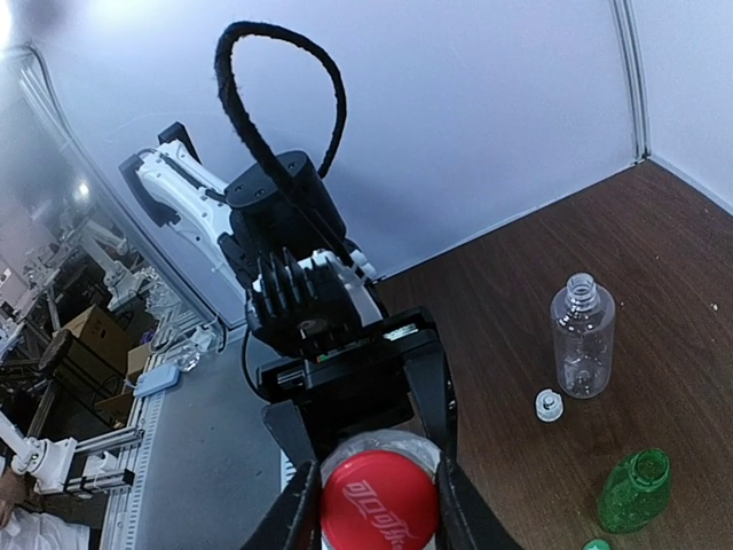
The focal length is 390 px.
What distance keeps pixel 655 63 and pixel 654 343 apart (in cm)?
51.9

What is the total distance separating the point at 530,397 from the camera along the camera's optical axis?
0.440m

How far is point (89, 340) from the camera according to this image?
2222 mm

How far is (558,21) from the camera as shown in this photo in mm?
532

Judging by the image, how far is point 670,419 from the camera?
328 mm

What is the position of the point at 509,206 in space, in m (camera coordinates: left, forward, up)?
(-0.272, 0.735, 0.132)

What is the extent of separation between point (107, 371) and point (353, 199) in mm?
2421

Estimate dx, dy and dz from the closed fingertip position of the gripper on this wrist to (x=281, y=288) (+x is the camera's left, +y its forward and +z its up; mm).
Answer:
(32, 36, 49)

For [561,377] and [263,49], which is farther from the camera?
[263,49]

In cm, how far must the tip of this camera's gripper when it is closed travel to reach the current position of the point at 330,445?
9.7

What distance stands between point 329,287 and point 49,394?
143.76 inches

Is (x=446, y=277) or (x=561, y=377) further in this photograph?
(x=446, y=277)

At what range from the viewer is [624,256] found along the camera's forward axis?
20.34 inches

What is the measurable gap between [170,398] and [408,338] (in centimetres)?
75.6

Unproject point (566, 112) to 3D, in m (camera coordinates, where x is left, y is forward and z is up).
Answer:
(-0.371, 0.636, 0.305)

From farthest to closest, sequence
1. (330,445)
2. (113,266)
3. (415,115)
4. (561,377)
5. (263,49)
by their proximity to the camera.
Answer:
1. (113,266)
2. (415,115)
3. (263,49)
4. (561,377)
5. (330,445)

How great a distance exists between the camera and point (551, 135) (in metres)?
0.660

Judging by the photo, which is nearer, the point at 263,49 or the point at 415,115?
the point at 263,49

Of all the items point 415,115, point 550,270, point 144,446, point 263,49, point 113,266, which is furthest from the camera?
point 113,266

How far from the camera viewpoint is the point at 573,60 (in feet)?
1.891

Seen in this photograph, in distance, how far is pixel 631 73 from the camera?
58.1 cm

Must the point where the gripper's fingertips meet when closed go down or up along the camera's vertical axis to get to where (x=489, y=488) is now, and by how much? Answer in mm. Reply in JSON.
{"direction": "down", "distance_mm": 189}

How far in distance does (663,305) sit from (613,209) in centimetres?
23.2

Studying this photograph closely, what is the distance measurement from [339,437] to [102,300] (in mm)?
3608

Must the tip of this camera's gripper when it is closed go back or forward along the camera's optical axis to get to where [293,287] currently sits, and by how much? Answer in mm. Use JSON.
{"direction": "forward", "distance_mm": 38}

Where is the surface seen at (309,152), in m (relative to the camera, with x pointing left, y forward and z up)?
(0.103, 0.619, 0.199)

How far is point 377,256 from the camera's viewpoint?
755 millimetres
